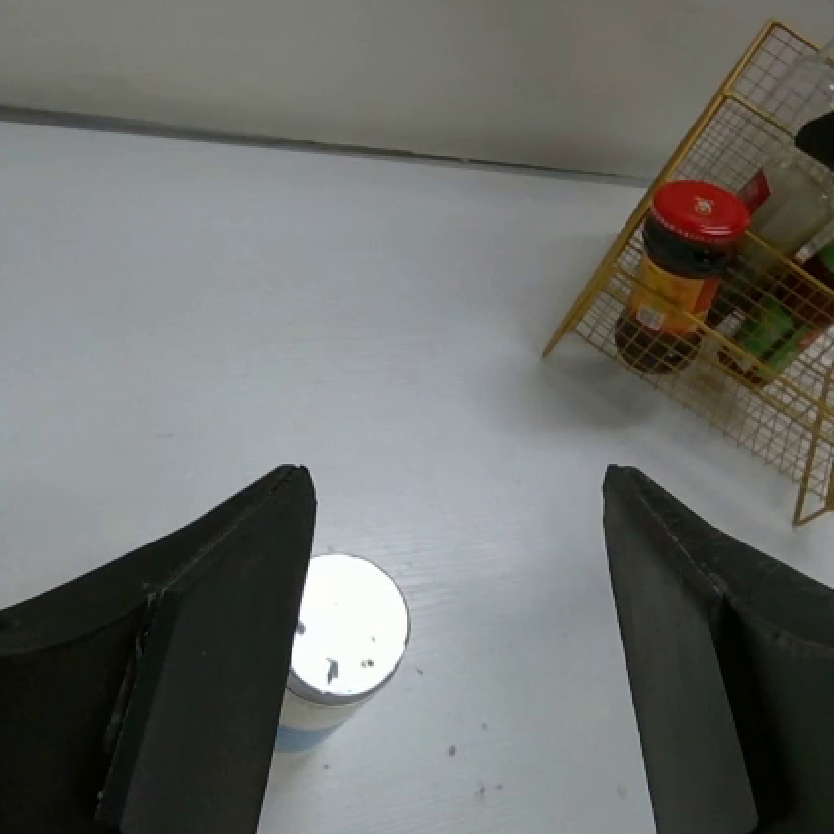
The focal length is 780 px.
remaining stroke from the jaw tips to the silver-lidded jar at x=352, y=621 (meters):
0.038
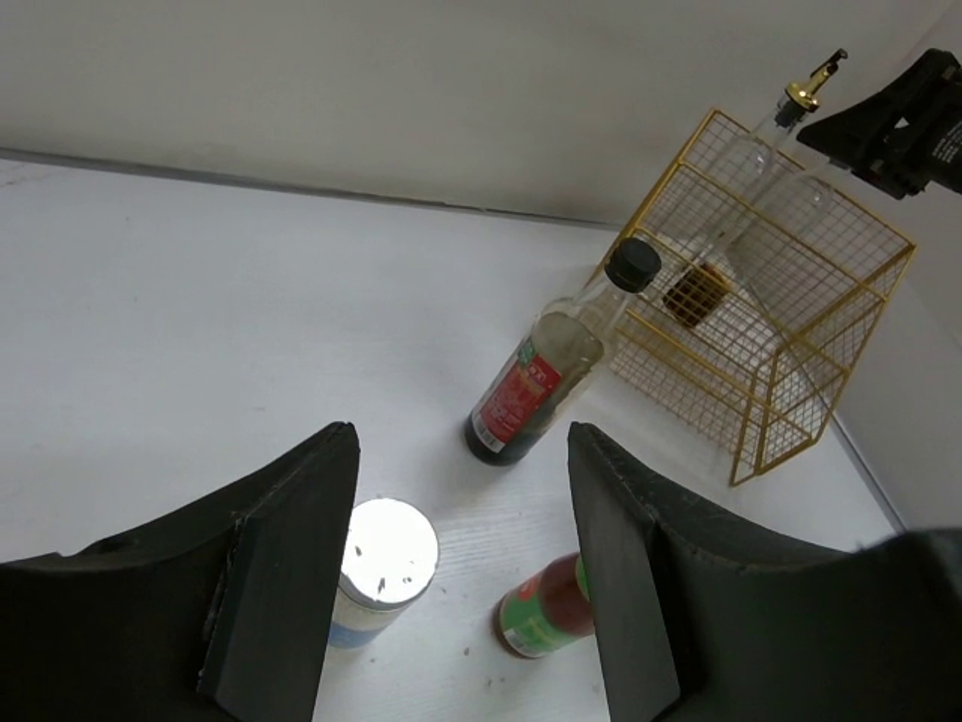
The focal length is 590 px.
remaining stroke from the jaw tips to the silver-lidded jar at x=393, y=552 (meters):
0.036
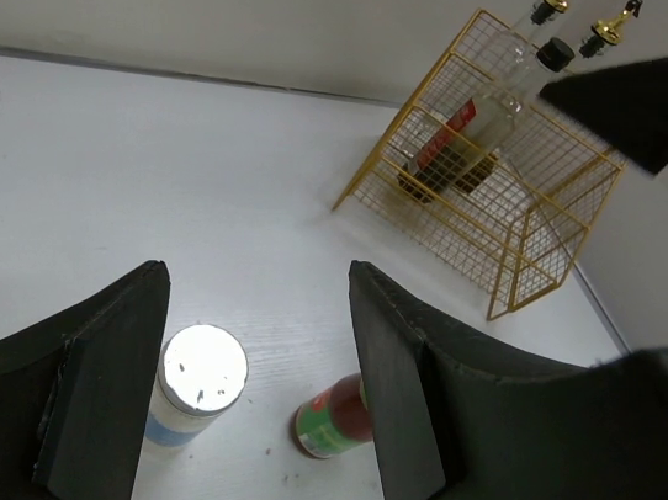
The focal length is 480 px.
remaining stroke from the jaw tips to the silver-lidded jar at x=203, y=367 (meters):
0.035
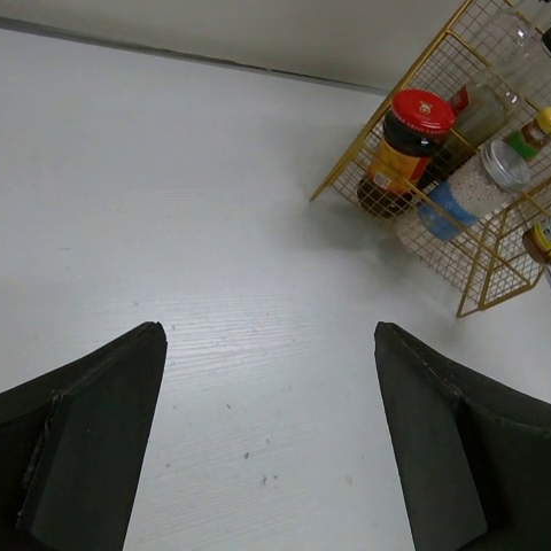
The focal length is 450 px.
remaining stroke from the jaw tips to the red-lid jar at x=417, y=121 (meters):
0.312
